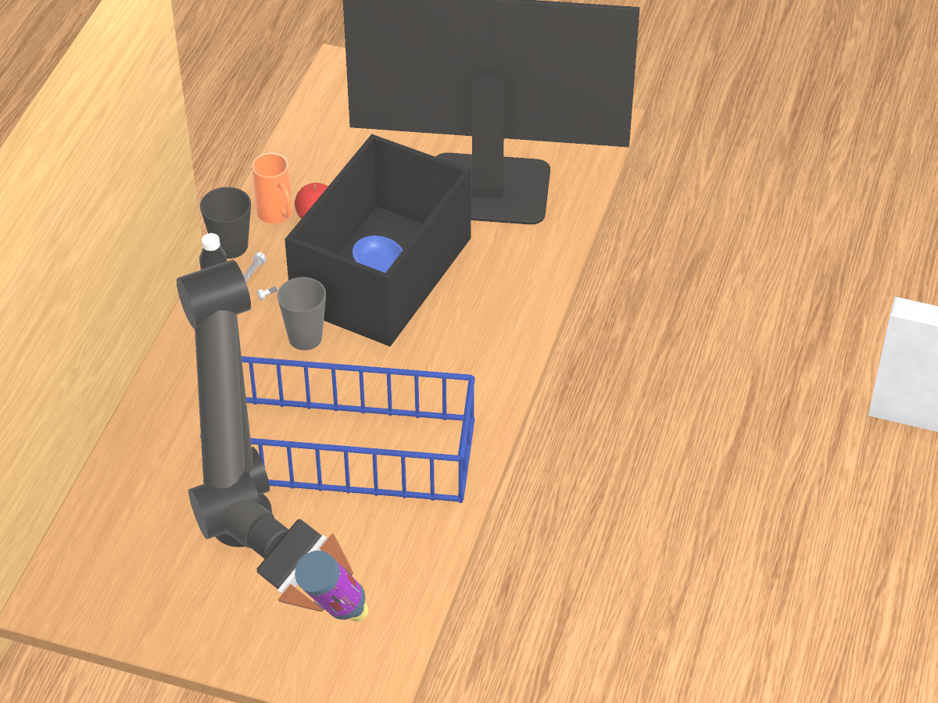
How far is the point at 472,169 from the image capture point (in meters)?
3.85

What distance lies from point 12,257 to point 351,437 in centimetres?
76.0

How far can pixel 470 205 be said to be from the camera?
377.4 centimetres

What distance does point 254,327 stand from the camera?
3.69 meters

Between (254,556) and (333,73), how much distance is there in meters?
1.17

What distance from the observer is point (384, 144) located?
376.5 cm

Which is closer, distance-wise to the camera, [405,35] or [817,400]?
[405,35]

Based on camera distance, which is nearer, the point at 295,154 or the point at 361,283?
the point at 361,283

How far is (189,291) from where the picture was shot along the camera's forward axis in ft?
9.68

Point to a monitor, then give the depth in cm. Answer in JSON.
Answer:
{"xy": [494, 83], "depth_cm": 369.9}

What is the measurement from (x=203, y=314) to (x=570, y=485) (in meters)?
1.68

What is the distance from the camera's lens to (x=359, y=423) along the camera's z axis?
3.54 m

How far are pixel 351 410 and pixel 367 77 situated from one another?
61.5 centimetres

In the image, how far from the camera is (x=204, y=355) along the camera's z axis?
2971 mm

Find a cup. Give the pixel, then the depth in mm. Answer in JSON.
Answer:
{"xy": [228, 218], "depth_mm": 3820}

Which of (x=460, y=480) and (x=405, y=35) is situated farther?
(x=405, y=35)

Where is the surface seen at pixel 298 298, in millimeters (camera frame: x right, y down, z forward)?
(-293, -91, 3649)

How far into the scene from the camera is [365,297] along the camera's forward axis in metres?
3.60

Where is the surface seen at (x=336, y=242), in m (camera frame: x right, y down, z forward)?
(-0.236, -0.195, 3.781)
